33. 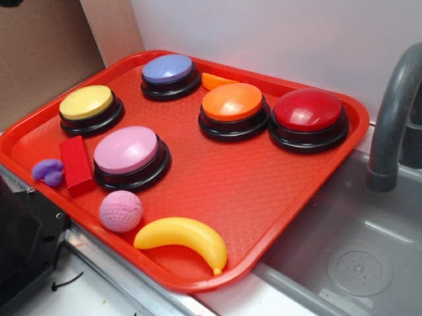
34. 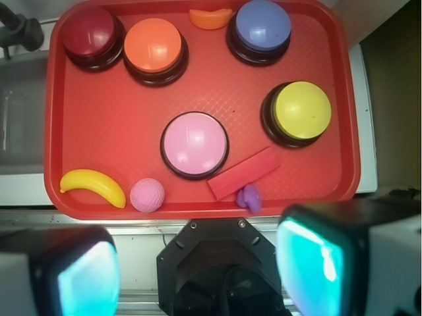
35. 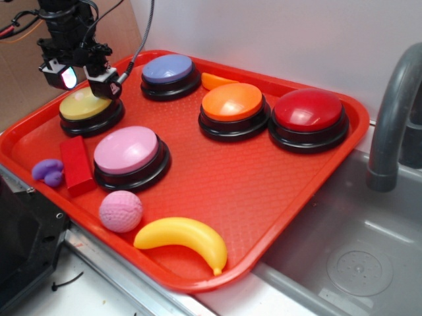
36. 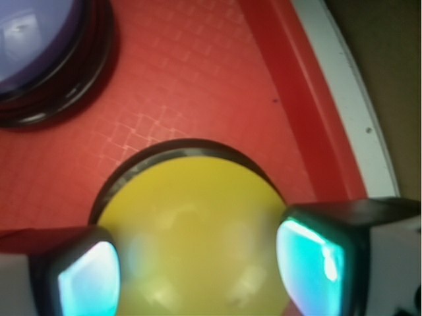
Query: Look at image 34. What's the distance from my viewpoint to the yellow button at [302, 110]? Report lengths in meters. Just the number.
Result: 0.253
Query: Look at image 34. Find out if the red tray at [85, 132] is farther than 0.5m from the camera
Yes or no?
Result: No.
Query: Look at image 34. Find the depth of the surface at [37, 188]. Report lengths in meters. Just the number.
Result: 0.283
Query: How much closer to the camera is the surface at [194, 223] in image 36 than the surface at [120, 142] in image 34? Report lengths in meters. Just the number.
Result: 0.218
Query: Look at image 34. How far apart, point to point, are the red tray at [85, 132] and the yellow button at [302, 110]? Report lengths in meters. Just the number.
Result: 0.275
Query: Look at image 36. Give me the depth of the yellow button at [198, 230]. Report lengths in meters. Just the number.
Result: 0.067
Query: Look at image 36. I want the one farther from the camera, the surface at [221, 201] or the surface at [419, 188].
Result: surface at [419, 188]
